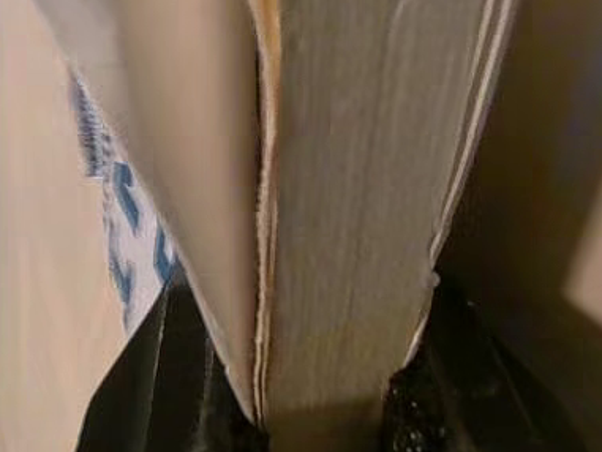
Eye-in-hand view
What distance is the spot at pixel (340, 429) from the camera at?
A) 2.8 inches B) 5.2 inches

A

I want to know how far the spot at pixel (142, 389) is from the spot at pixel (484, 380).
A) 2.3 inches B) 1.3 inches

B

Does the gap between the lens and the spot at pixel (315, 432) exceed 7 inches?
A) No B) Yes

A

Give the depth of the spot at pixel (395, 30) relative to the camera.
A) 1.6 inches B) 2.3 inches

B

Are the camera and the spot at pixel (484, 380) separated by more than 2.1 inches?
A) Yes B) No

A

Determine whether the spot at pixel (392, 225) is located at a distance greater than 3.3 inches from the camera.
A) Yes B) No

B

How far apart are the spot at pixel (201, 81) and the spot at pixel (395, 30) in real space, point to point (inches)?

0.7 inches

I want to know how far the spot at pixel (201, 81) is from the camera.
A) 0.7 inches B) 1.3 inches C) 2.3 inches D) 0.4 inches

C

